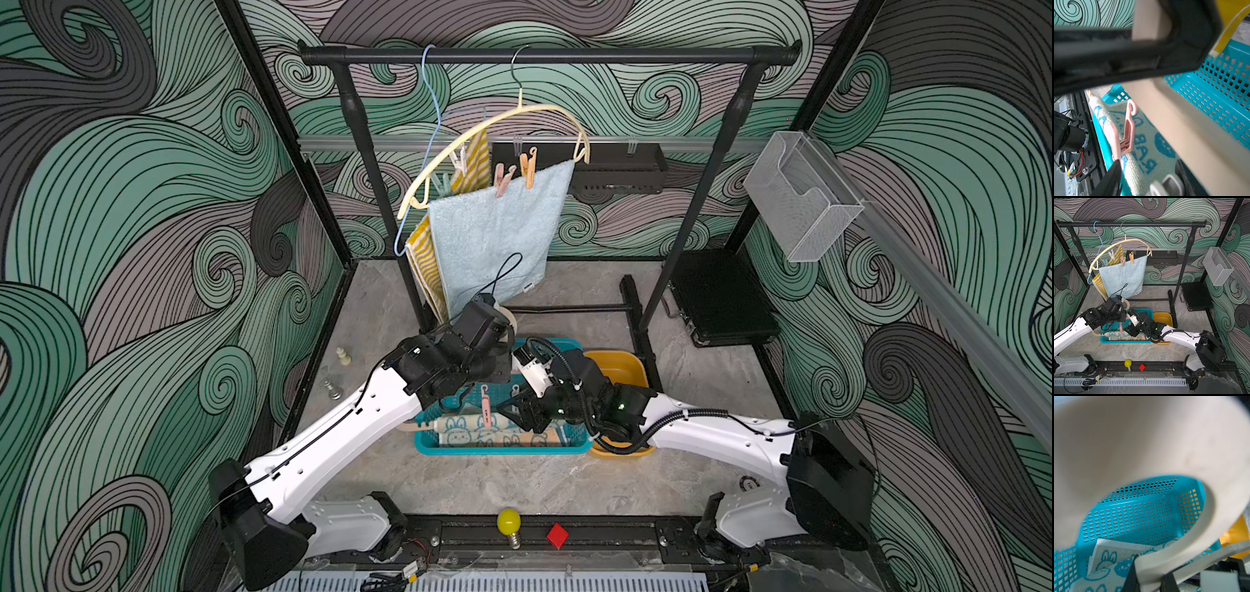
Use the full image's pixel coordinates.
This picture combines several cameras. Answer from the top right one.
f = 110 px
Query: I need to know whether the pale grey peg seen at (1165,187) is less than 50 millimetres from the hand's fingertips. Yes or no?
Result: yes
